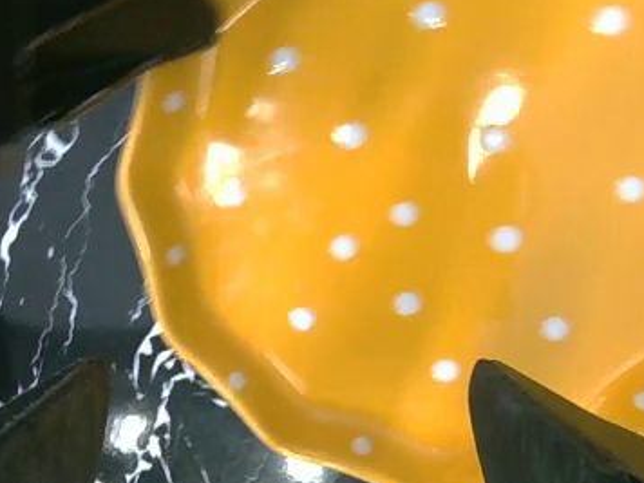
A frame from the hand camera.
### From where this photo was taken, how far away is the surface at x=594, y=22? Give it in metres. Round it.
approximately 0.21 m

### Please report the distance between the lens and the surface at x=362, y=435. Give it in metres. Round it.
approximately 0.23 m

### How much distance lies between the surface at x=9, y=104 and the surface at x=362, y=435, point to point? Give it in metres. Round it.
approximately 0.15 m

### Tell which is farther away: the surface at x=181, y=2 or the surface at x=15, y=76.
the surface at x=181, y=2

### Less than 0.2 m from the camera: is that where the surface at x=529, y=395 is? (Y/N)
Y

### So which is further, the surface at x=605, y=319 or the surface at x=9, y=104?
the surface at x=605, y=319

